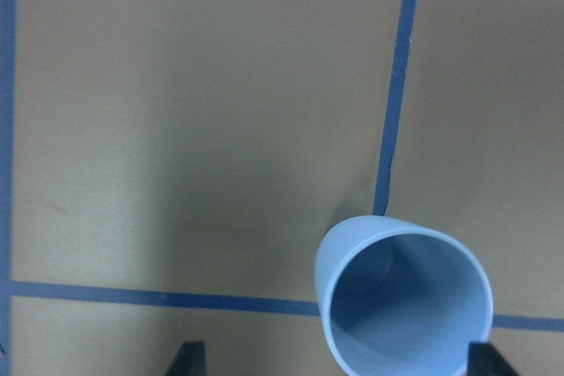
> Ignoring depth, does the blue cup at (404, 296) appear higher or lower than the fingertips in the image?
higher
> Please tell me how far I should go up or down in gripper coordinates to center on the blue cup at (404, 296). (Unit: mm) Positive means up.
-22
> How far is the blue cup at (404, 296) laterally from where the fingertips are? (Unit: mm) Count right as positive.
57
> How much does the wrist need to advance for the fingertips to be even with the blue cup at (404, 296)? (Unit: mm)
124
